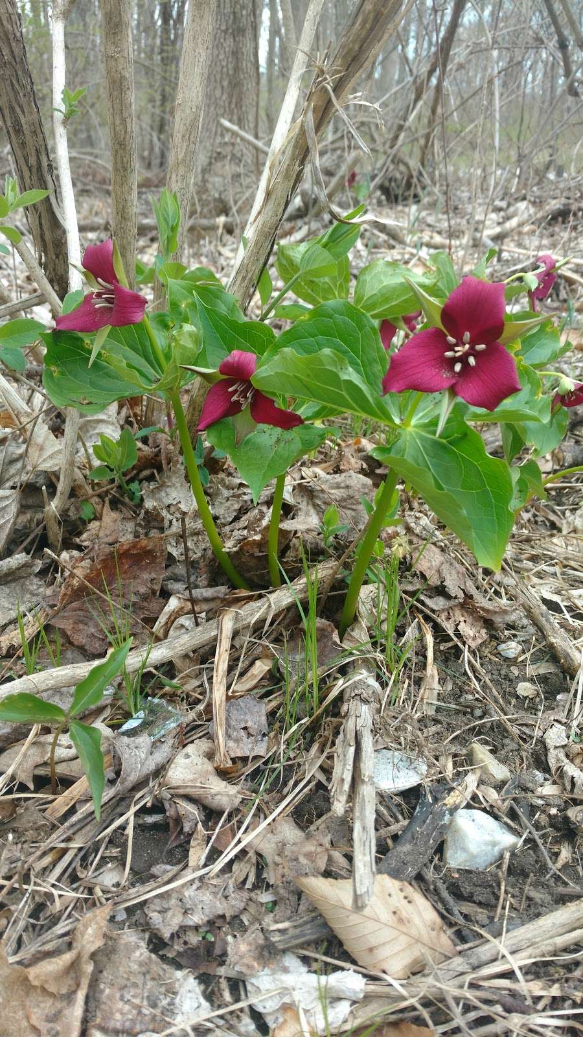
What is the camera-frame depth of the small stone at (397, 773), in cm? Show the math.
Edges: (373, 771), (427, 771)
Physical size across the line of sight ≈ 2.9 cm
Size in pixels = 427 - 373 = 54 px
Focal length ≈ 610 px
Distance from the camera = focal length × physical size / size in pixels = 610 × 2.9 / 54 = 32.8 cm
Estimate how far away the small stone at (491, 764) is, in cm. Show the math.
Edges: (468, 747), (507, 782)
Physical size across the line of sight ≈ 2.9 cm
Size in pixels = √((507 - 468)² + (782 - 747)²) = 52 px
Distance from the camera = focal length × physical size / size in pixels = 610 × 2.9 / 52 = 34.0 cm
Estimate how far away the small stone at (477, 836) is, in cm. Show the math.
Edges: (444, 840), (520, 840)
Physical size across the line of sight ≈ 3.7 cm
Size in pixels = 520 - 444 = 76 px
Distance from the camera = focal length × physical size / size in pixels = 610 × 3.7 / 76 = 29.7 cm
